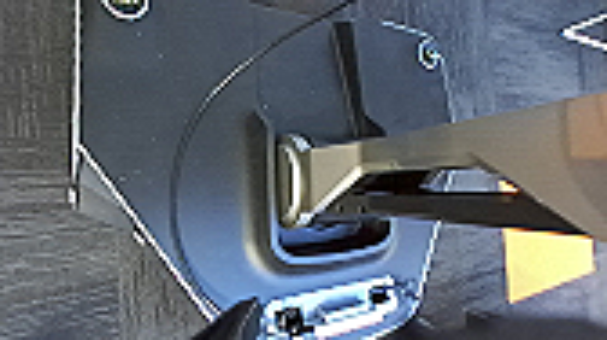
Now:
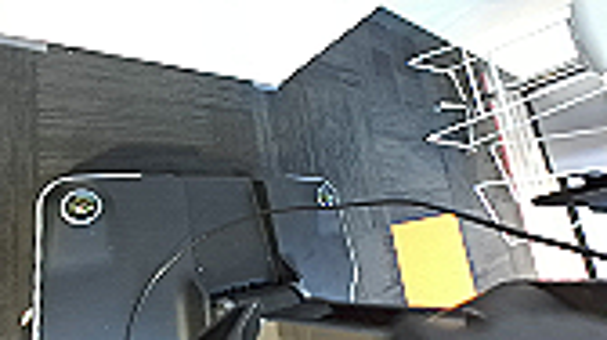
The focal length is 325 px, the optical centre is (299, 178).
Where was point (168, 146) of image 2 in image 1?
out of view
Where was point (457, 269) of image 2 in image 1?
hidden
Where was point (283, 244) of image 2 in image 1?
[369, 100]
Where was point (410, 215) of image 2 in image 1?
hidden
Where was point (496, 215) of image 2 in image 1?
out of view
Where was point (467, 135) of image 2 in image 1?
out of view
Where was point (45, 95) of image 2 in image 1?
out of view
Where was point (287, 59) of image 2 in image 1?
out of view
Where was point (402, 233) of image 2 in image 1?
hidden
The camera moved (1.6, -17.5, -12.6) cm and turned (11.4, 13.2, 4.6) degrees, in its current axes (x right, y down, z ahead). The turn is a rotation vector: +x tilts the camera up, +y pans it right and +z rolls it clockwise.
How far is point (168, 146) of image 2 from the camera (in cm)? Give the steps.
In image 1: out of view, so can't triangulate
Depth ≈ 92.2 cm
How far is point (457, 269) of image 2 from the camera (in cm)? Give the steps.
In image 1: hidden, so can't triangulate
Depth ≈ 167.6 cm
